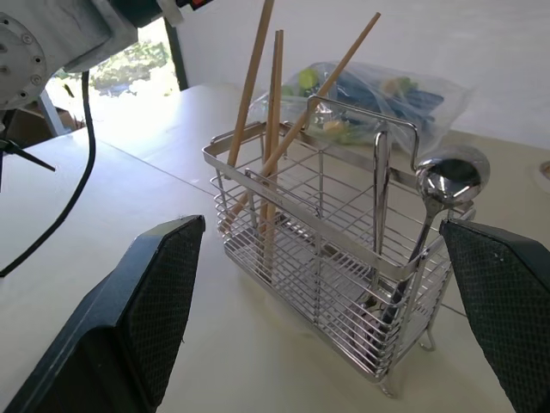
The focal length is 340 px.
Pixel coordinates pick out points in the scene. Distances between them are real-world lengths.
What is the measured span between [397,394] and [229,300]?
167 millimetres

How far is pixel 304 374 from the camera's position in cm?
26.7

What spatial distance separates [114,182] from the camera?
54.0 centimetres

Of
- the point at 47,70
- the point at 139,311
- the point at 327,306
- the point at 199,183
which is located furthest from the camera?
the point at 199,183

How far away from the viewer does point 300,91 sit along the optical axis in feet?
2.01

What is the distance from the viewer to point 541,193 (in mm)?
443

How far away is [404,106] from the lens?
23.04 inches

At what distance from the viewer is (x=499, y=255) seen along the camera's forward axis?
0.08m

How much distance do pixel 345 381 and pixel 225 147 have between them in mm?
220

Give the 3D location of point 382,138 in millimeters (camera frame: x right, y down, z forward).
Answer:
(69, -42, 208)

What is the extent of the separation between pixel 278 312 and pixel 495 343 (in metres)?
0.26

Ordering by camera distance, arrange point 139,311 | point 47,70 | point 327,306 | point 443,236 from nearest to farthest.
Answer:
point 139,311 → point 443,236 → point 47,70 → point 327,306

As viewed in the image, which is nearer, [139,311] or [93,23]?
[139,311]

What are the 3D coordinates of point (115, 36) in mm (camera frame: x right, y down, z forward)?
(-99, -108, 214)

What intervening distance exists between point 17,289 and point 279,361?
0.970ft

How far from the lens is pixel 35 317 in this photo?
0.33 meters

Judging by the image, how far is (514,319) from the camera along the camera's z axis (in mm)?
70

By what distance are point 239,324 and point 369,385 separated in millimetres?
121

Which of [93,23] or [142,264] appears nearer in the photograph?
[142,264]

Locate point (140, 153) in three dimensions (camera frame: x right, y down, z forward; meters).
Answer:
(-0.240, -0.096, 0.623)

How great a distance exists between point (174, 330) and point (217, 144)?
24.4 centimetres

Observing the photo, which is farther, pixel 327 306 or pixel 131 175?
pixel 131 175

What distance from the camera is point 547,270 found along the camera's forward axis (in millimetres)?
67
